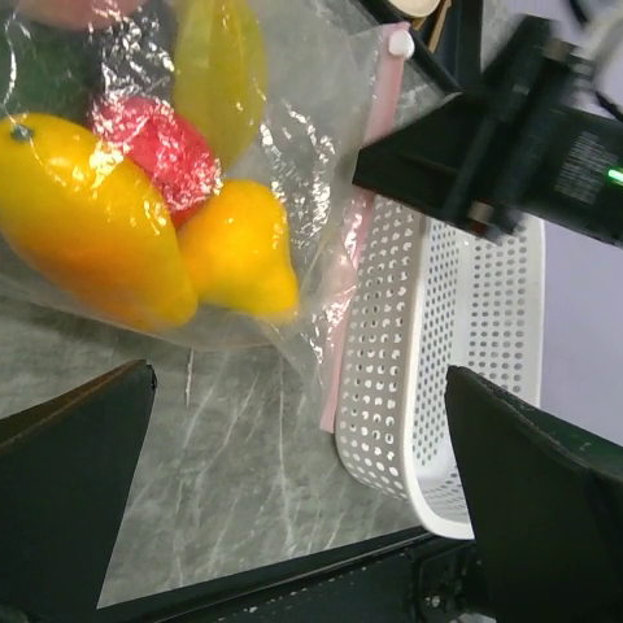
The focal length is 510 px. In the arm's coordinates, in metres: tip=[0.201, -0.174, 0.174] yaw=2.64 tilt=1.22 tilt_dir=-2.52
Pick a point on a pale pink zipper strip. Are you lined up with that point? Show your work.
Pale pink zipper strip: at (391, 65)
Where the gripper would land, going straight down: (61, 373)
Error right in the image ≈ 0.144 m
Error up in the image ≈ 0.197 m
Image right, in the arm's axes = (cos(yaw), sin(yaw)) = (cos(2.64), sin(2.64)) = (-0.877, 0.481)
Image up, in the arm's axes = (-sin(yaw), cos(yaw)) = (-0.481, -0.877)
Move = error right × image right + error up × image up = 0.144 × (-0.877, 0.481) + 0.197 × (-0.481, -0.877) = (-0.221, -0.104) m
New position = tip + move = (0.201, -0.174) + (-0.221, -0.104) = (-0.020, -0.278) m
Distance to move = √((-0.221)² + (-0.104)²) = 0.244 m
Lined up (within 0.02 m)? 0.244 ≥ 0.02, so no
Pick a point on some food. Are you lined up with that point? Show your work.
Food: at (70, 204)
Where the gripper would land, going straight down: (61, 373)
Error right in the image ≈ -0.040 m
Error up in the image ≈ 0.057 m
Image right, in the arm's axes = (cos(yaw), sin(yaw)) = (cos(2.64), sin(2.64)) = (-0.877, 0.481)
Image up, in the arm's axes = (-sin(yaw), cos(yaw)) = (-0.481, -0.877)
Move = error right × image right + error up × image up = -0.040 × (-0.877, 0.481) + 0.057 × (-0.481, -0.877) = (0.008, -0.069) m
New position = tip + move = (0.201, -0.174) + (0.008, -0.069) = (0.209, -0.243) m
Distance to move = √(0.008² + (-0.069)²) = 0.069 m
Lined up (within 0.02 m)? 0.069 ≥ 0.02, so no
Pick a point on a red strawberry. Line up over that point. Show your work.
Red strawberry: at (160, 136)
Where the gripper would land, going straight down: (61, 373)
Error right in the image ≈ 0.012 m
Error up in the image ≈ 0.111 m
Image right, in the arm's axes = (cos(yaw), sin(yaw)) = (cos(2.64), sin(2.64)) = (-0.877, 0.481)
Image up, in the arm's axes = (-sin(yaw), cos(yaw)) = (-0.481, -0.877)
Move = error right × image right + error up × image up = 0.012 × (-0.877, 0.481) + 0.111 × (-0.481, -0.877) = (-0.064, -0.092) m
New position = tip + move = (0.201, -0.174) + (-0.064, -0.092) = (0.137, -0.266) m
Distance to move = √((-0.064)² + (-0.092)²) = 0.112 m
Lined up to begin with (within 0.02 m)? 0.112 ≥ 0.02, so no
